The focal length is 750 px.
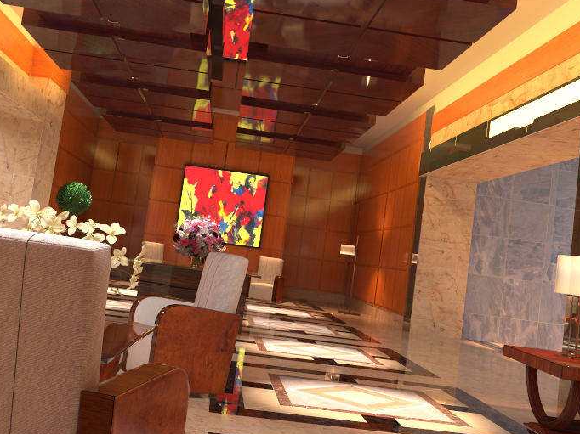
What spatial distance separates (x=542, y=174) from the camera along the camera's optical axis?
13.5m

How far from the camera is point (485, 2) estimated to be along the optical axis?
6.17 meters

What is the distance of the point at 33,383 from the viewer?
2045 mm

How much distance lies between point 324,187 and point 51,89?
8846 millimetres

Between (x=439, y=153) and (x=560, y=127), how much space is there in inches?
167

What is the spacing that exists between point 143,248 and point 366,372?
4.13 metres

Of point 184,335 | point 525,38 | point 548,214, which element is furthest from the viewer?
point 548,214

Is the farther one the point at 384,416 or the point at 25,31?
the point at 25,31

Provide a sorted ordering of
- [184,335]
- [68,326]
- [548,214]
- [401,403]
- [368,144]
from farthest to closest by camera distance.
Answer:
[368,144] > [548,214] > [401,403] > [184,335] > [68,326]

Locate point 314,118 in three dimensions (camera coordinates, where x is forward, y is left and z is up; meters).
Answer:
(12.11, -0.39, 1.59)

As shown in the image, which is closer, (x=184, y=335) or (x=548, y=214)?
(x=184, y=335)

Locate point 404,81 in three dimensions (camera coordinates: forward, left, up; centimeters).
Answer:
(904, -138, 165)

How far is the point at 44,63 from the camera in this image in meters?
12.7

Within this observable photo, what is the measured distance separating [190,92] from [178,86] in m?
0.32

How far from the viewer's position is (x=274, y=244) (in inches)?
693

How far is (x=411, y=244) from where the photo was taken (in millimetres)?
13614

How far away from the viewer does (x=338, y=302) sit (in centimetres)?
1994

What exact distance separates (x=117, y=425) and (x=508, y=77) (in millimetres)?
8651

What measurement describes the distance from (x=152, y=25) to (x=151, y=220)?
31.9 feet

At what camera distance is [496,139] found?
31.6 ft

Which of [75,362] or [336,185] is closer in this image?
[75,362]

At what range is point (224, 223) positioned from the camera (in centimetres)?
1746

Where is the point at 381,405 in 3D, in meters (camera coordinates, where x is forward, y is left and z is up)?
(5.65, -0.68, -1.39)
